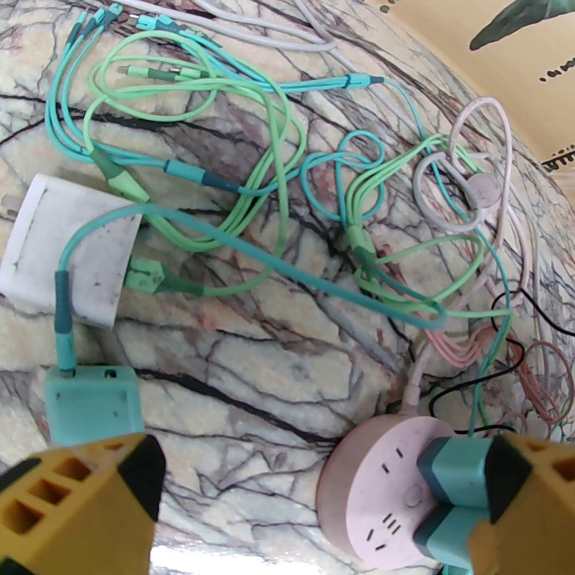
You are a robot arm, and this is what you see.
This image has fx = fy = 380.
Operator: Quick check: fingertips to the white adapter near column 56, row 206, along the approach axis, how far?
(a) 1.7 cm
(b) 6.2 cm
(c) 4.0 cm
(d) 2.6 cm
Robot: b
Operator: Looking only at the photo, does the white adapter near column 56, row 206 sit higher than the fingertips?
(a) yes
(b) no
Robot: a
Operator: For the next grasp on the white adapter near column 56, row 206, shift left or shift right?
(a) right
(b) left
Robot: b
